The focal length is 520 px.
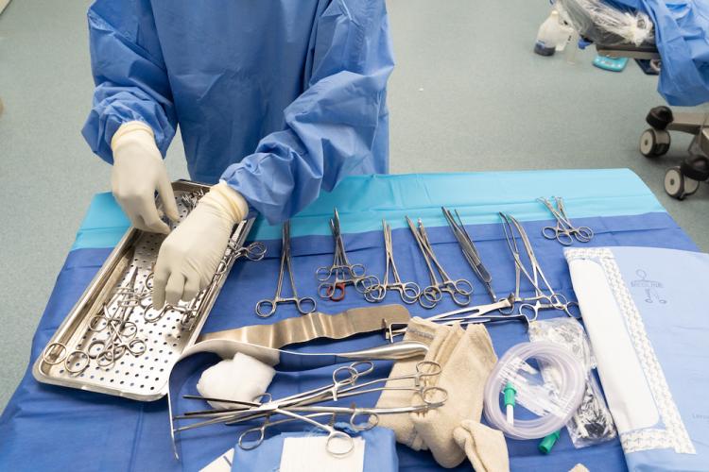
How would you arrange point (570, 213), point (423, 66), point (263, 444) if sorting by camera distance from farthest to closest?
point (423, 66) → point (570, 213) → point (263, 444)

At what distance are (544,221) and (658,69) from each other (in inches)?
69.3

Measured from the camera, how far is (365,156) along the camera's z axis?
1273mm

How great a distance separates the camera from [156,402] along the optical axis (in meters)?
0.97

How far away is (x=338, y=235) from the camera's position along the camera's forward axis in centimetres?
131

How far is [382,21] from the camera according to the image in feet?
3.96

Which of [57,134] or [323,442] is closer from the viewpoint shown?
[323,442]

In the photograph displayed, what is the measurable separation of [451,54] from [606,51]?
1.54 m

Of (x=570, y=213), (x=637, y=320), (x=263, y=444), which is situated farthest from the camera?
(x=570, y=213)

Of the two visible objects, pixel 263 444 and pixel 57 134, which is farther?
pixel 57 134

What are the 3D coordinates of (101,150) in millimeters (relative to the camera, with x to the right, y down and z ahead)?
(-629, -213, 1293)

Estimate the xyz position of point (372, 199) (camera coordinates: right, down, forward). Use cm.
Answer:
(5, -10, 144)

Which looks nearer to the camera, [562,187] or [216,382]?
[216,382]

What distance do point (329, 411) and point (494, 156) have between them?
2351 mm

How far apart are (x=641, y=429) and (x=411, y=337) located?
0.45 metres

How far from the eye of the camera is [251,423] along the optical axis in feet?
3.11

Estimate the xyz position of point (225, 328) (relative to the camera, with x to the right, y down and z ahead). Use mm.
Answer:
(-277, 200, 1115)

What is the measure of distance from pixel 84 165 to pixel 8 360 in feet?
3.97

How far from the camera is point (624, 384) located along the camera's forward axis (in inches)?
39.4

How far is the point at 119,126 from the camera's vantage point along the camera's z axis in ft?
3.95

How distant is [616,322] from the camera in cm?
111

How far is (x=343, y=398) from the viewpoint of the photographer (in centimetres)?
99

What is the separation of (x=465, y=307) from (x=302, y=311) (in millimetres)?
367
